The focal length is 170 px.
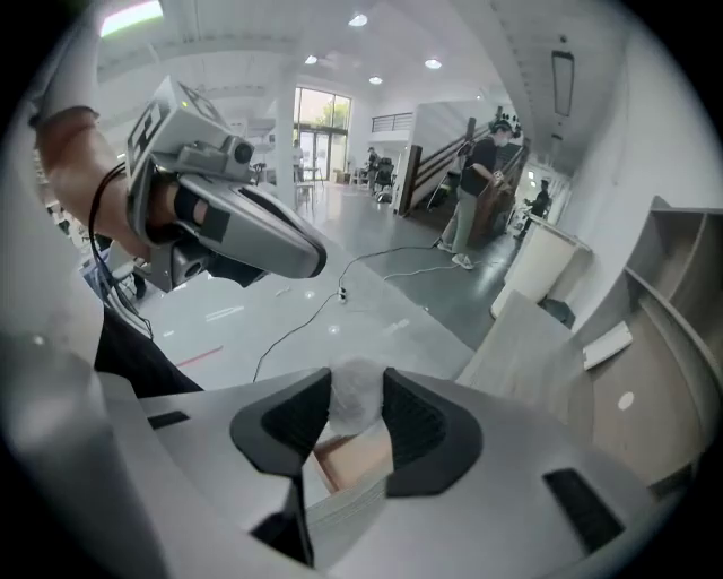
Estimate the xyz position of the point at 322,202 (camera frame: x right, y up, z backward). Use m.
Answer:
(-0.826, 1.713, -3.234)

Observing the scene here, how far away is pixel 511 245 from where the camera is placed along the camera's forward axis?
284.1cm

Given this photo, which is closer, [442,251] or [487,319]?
[487,319]

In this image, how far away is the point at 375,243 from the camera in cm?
188.0

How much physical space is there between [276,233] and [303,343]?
1.179 meters

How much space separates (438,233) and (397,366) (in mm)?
2213

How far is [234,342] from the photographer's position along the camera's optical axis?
1032 mm

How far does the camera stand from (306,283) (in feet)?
5.313

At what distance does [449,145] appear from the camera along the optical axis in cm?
282.3

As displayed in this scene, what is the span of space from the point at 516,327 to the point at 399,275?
1.029m

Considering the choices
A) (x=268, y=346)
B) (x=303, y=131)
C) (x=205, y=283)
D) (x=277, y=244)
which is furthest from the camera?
(x=303, y=131)

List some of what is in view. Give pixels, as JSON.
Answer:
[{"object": "open wooden drawer", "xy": [354, 461]}]

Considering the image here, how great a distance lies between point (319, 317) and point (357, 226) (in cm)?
145.8

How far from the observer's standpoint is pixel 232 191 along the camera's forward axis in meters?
0.086

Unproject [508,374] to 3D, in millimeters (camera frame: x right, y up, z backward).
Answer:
(347, -210, -303)

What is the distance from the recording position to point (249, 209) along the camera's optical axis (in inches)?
3.10

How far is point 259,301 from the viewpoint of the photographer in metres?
1.363

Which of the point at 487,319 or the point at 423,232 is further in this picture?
the point at 423,232
